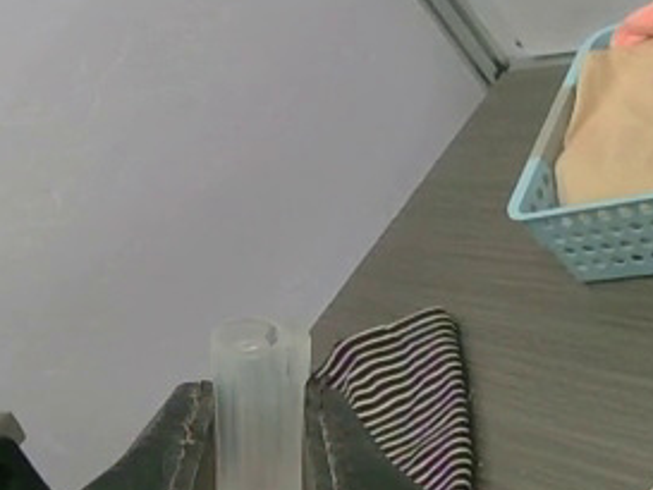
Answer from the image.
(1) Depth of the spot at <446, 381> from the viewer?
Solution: 0.703 metres from the camera.
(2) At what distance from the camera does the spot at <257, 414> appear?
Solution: Approximately 0.142 metres.
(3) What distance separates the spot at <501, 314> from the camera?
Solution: I'd say 0.739 metres.
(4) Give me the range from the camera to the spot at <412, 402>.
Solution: Roughly 0.710 metres from the viewpoint.
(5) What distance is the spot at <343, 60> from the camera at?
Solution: Roughly 0.971 metres.
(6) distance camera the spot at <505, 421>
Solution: It's roughly 0.655 metres from the lens.
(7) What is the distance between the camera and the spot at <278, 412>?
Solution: It's 0.143 metres away.
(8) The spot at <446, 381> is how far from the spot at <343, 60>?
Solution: That's roughly 0.400 metres.
